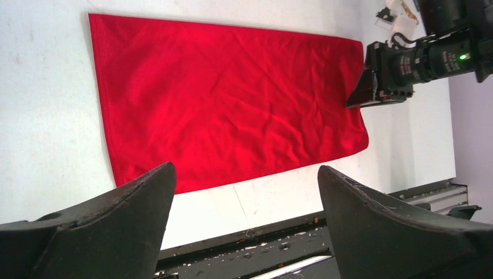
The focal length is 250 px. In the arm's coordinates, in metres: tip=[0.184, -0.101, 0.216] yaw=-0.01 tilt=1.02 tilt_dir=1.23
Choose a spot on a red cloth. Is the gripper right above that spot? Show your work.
Red cloth: at (223, 95)
Spot straight below the gripper: (173, 162)
Gap right in the image ≈ 0.072 m
Gap up in the image ≈ 0.099 m
Image right, in the arm's axes = (cos(yaw), sin(yaw)) = (cos(-0.01), sin(-0.01)) = (1.000, -0.010)
Image up, in the arm's axes = (-sin(yaw), cos(yaw)) = (0.010, 1.000)
Move = gap right × image right + gap up × image up = 0.072 × (1.000, -0.010) + 0.099 × (0.010, 1.000) = (0.073, 0.098) m
Goal = tip + move = (0.184, -0.101) + (0.073, 0.098) = (0.257, -0.003) m
Length of the move = √(0.073² + 0.098²) = 0.122 m
Lined up (within 0.02 m)? 0.122 ≥ 0.02, so no
